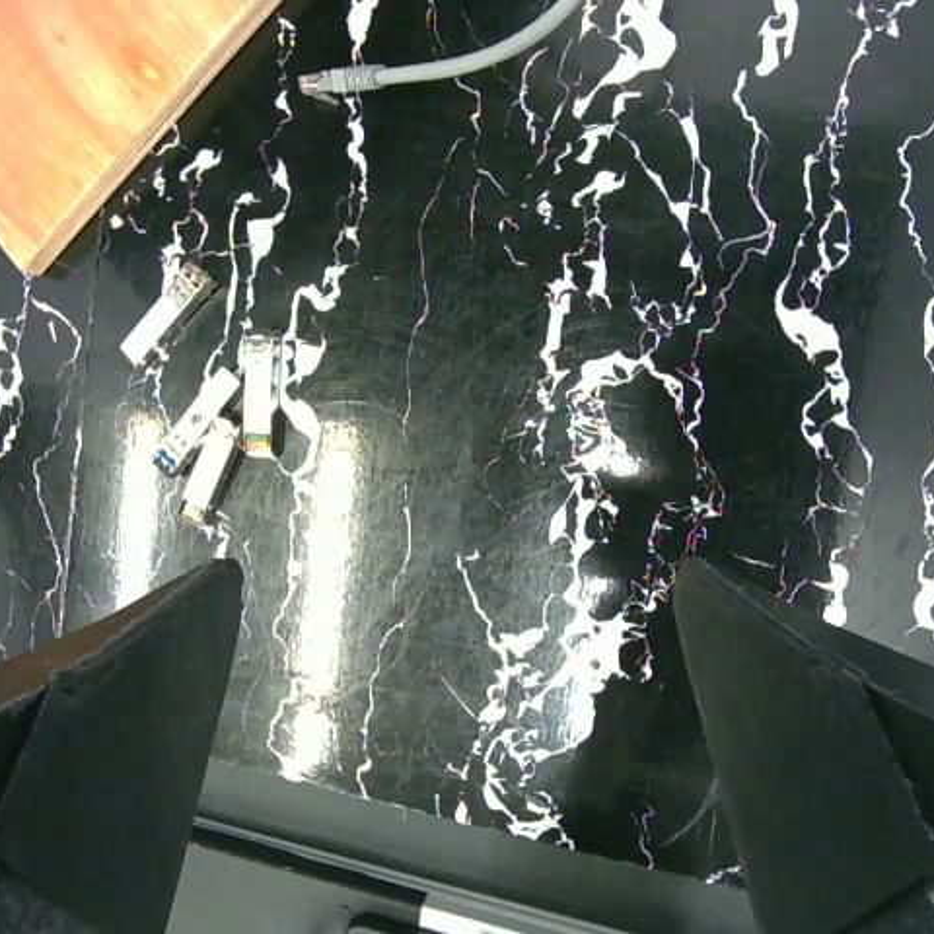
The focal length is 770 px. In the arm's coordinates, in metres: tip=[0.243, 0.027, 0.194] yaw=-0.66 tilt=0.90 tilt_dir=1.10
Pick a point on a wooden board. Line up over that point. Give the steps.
Wooden board: at (35, 98)
Spot straight below the gripper: (561, 521)
Offset right in the picture: about -0.253 m
Offset up in the picture: about 0.206 m
Picture right, in the arm's axes = (cos(yaw), sin(yaw)) = (cos(-0.66), sin(-0.66)) = (0.790, -0.613)
Picture up, in the arm's axes = (-sin(yaw), cos(yaw)) = (0.613, 0.790)
Move = offset right * picture right + offset up * picture up = -0.253 * (0.790, -0.613) + 0.206 * (0.613, 0.790) = (-0.074, 0.318) m
Goal = tip + move = (0.243, 0.027) + (-0.074, 0.318) = (0.169, 0.345) m
Distance to move = sqrt((-0.074)^2 + 0.318^2) = 0.326 m
Lined up already (within 0.02 m)? 0.326 >= 0.02, so no
